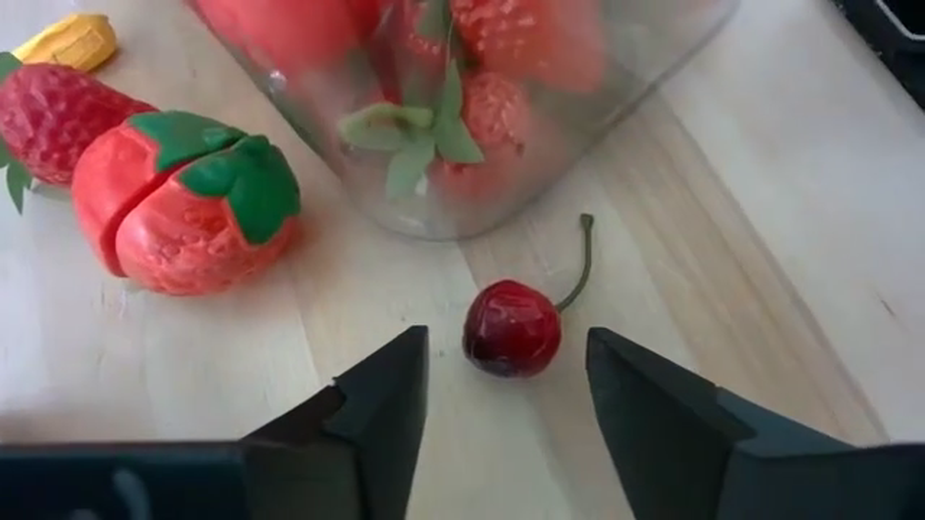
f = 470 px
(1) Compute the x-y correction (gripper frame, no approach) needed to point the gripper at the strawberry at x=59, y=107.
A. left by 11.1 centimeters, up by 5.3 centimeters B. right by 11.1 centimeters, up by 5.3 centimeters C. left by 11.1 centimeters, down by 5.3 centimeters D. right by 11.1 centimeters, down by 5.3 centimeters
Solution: A
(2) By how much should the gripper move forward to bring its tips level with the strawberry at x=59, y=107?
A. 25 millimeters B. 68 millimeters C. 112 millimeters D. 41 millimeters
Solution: A
